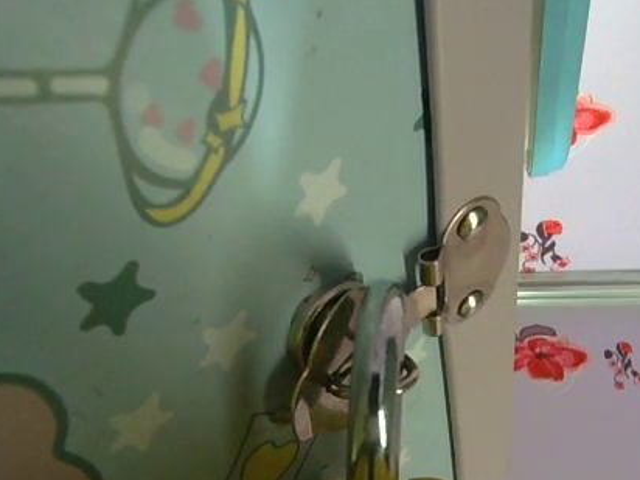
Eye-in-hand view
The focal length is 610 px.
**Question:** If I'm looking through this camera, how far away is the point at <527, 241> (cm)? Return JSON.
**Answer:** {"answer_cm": 79.6}

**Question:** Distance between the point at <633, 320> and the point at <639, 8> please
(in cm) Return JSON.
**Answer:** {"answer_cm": 43.0}

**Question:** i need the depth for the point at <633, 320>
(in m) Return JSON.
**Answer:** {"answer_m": 0.796}

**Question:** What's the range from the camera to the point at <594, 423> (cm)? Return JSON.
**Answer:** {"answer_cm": 72.0}

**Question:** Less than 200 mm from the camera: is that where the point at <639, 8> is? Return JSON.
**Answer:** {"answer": false}

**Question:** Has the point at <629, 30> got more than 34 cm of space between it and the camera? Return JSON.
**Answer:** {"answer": true}

